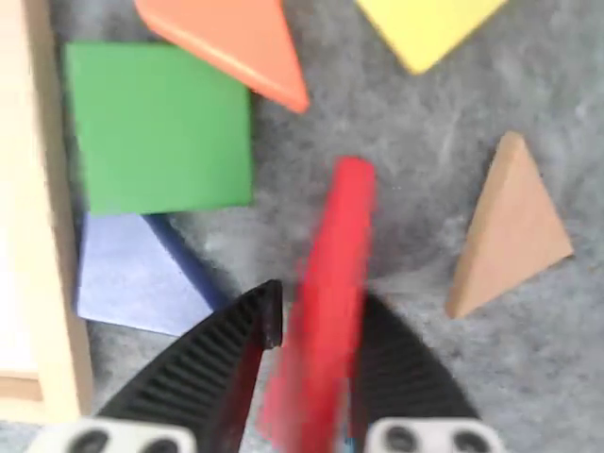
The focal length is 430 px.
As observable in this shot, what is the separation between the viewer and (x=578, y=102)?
3.75 inches

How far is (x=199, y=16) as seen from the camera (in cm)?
8.0

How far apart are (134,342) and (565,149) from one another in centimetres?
13.3

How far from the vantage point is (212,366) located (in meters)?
0.092

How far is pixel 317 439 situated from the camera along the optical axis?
0.292 feet

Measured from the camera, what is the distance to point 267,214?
0.370ft

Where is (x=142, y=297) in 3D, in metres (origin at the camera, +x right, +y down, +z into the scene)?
(-0.043, 0.021, 0.120)

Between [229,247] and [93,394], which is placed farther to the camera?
[93,394]

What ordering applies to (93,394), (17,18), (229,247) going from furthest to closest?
1. (93,394)
2. (229,247)
3. (17,18)

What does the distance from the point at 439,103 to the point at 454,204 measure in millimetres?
25

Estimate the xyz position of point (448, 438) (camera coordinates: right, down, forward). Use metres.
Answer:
(0.026, 0.037, 0.074)

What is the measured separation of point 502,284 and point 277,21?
8.5cm

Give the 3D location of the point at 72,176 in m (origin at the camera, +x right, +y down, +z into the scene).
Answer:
(-0.060, -0.012, 0.114)

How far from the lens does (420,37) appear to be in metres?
0.088

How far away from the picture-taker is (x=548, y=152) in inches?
3.96

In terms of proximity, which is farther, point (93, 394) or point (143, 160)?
point (93, 394)

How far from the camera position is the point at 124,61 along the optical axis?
8.9cm

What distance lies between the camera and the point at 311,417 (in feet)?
0.296

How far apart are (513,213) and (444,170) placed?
0.020m

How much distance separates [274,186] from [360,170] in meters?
0.022

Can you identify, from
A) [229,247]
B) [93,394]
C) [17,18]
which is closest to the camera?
[17,18]

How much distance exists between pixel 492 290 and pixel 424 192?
3.3 centimetres

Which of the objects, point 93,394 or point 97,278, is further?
point 93,394
